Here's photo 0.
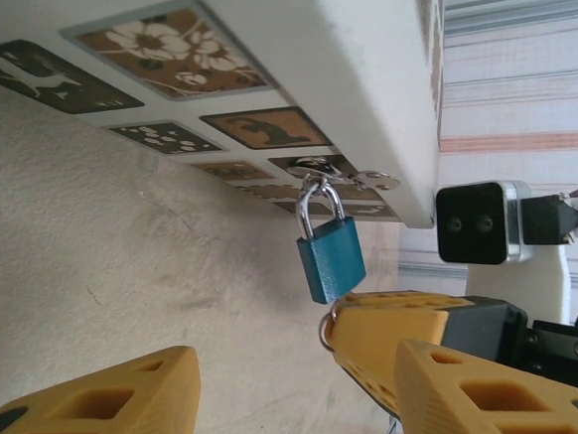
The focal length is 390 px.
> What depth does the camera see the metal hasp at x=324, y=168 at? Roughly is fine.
13 cm
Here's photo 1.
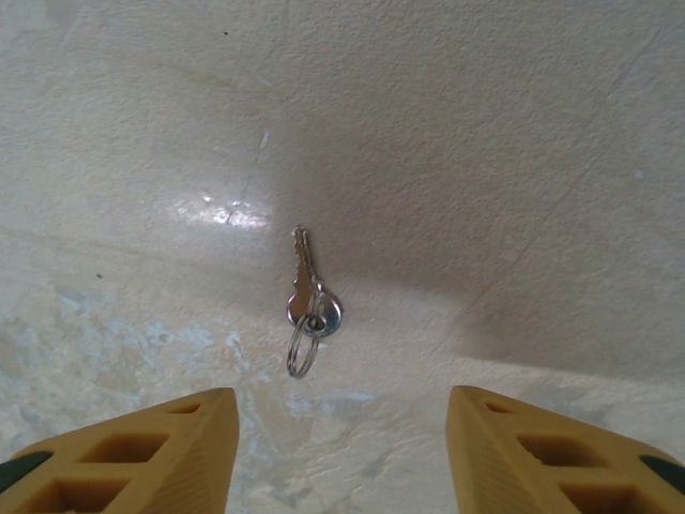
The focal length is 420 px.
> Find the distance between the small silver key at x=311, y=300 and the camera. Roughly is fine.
11 cm
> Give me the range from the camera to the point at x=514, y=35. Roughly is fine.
7 cm
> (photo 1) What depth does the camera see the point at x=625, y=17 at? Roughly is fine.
7 cm
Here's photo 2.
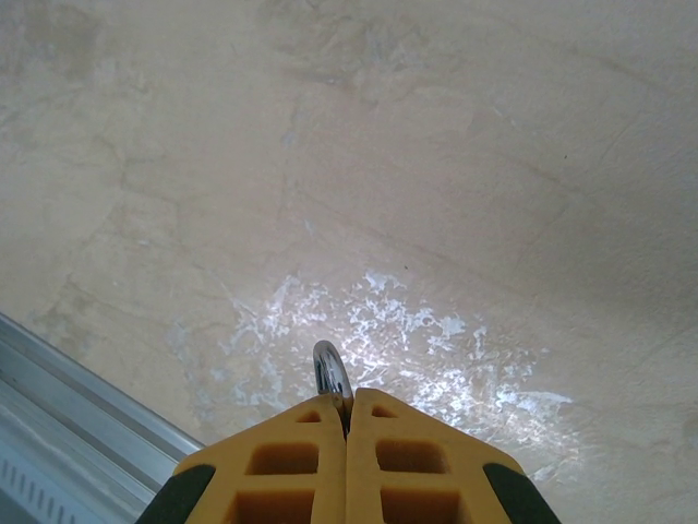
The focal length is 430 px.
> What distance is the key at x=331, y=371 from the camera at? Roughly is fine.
9 cm
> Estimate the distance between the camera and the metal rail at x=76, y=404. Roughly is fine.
29 cm
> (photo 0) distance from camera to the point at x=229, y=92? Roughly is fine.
8 cm
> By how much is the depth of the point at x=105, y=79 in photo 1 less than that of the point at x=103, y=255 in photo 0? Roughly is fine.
3 cm
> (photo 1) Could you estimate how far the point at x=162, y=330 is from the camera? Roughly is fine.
12 cm
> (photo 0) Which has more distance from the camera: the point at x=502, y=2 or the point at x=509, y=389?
the point at x=502, y=2
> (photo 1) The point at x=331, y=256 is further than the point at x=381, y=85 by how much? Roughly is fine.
2 cm
